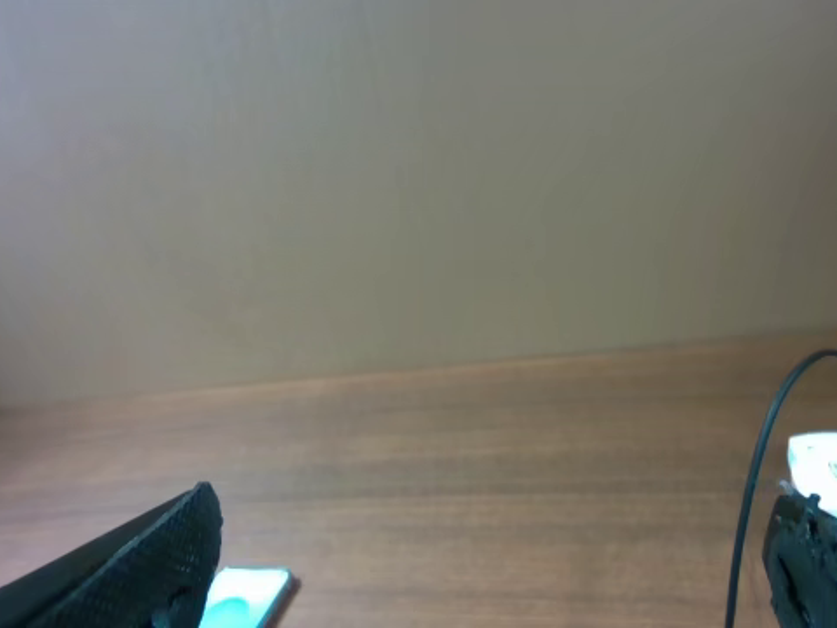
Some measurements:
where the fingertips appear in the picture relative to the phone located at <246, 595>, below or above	above
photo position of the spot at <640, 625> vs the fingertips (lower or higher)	lower
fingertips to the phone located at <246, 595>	18.5 centimetres left, then 29.1 centimetres down, then 21.7 centimetres forward
